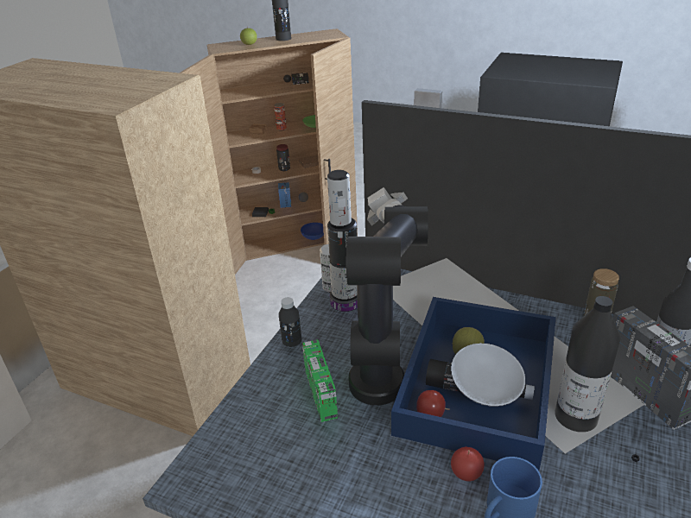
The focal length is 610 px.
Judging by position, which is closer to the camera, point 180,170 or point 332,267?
point 332,267

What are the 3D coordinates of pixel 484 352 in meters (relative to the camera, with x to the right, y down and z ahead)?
(0.308, 0.207, 1.345)

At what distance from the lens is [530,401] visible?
52.94 inches

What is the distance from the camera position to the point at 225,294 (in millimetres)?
2340

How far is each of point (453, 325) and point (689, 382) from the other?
1.798ft

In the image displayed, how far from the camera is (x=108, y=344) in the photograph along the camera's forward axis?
2.29 meters

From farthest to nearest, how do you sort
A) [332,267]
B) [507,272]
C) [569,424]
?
1. [507,272]
2. [332,267]
3. [569,424]

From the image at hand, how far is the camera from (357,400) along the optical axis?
1.37 meters

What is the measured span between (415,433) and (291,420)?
274 millimetres

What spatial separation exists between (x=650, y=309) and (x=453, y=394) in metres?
0.79

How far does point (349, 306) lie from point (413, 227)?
12.50 inches

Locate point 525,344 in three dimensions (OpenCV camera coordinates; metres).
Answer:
(0.442, 0.211, 1.496)

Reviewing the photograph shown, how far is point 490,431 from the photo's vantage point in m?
1.19

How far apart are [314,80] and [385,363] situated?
1.81 m

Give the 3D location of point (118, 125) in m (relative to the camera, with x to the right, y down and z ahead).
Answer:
(-0.621, -0.366, 1.671)

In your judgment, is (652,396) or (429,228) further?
(429,228)

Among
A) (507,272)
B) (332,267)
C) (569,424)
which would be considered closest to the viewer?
(569,424)

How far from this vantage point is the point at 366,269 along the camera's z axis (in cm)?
118.0

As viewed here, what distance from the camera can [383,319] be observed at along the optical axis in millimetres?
1259

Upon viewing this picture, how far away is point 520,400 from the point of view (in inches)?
53.07

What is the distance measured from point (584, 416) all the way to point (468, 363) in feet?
0.83

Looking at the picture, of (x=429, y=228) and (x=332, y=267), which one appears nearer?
(x=332, y=267)

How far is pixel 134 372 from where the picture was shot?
2.32 meters
